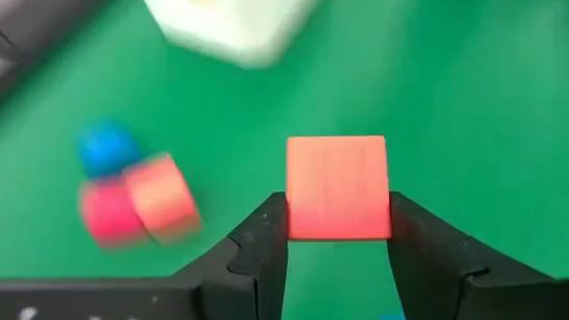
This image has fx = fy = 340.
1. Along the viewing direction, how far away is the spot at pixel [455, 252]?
6.5 centimeters
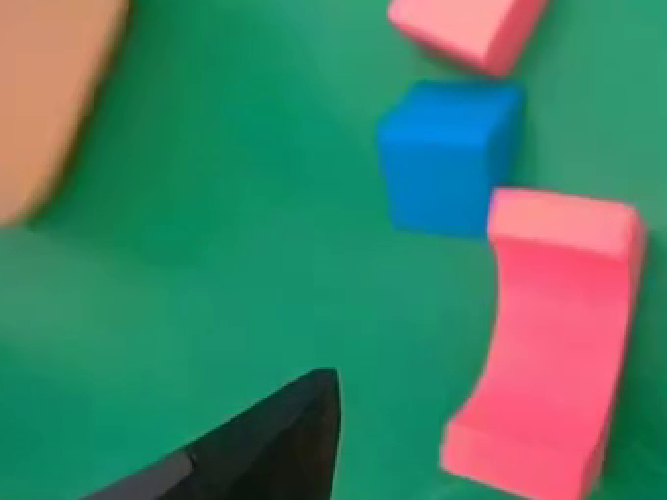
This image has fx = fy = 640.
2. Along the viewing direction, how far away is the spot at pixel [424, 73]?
18.3 centimeters
